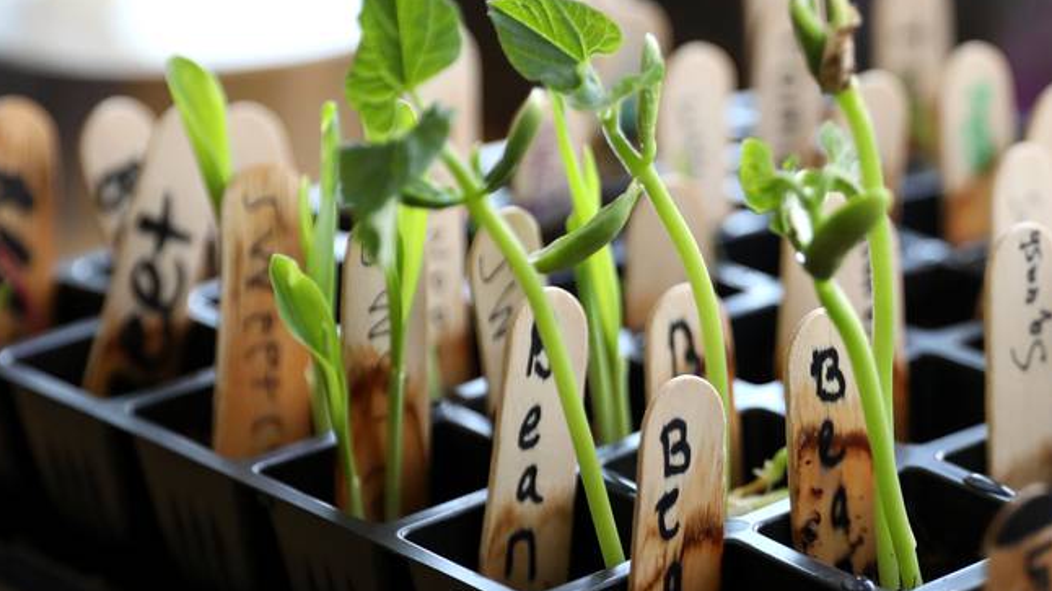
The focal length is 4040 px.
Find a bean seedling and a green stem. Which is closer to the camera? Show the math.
Bean seedling: at (821, 261), depth ≈ 39.9 cm
Green stem: at (559, 362), depth ≈ 44.2 cm
Compare the depths: 39.9 < 44.2
Answer: bean seedling
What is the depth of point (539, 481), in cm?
44.5
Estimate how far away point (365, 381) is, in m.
0.47
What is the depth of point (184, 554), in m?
0.48
